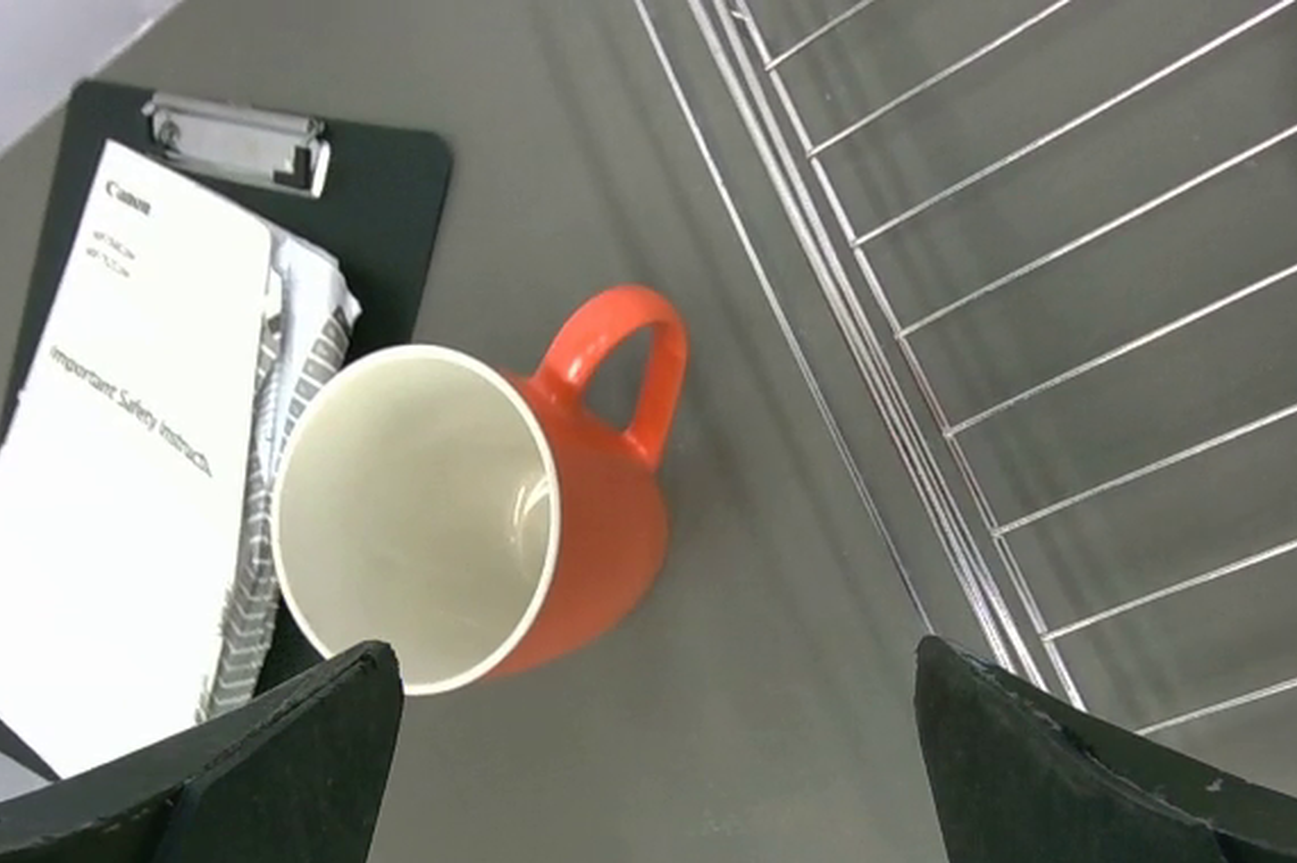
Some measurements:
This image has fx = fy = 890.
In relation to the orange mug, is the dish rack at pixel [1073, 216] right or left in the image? right
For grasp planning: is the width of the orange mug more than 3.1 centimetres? Yes.
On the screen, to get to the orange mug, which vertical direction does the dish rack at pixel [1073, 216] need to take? down
